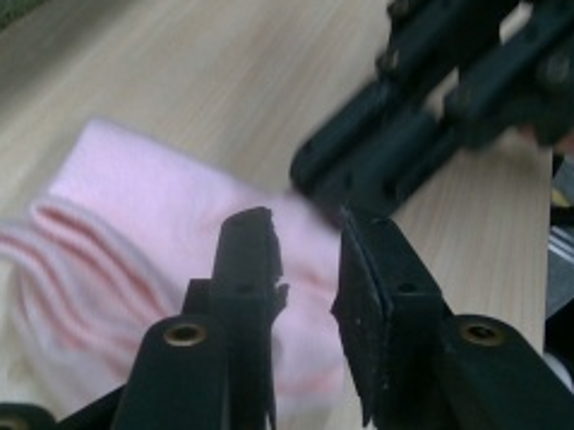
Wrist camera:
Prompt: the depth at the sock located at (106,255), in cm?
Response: I'd say 13.4 centimetres.

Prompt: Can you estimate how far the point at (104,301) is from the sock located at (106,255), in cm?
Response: My estimate is 1.4 centimetres.

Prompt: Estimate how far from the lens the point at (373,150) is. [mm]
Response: Somewhere near 142 millimetres.

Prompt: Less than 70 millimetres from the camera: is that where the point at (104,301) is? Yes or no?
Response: no

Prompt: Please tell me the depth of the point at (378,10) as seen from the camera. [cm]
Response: I'd estimate 28.3 centimetres.

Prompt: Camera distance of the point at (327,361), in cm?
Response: Estimated at 14.9 centimetres.

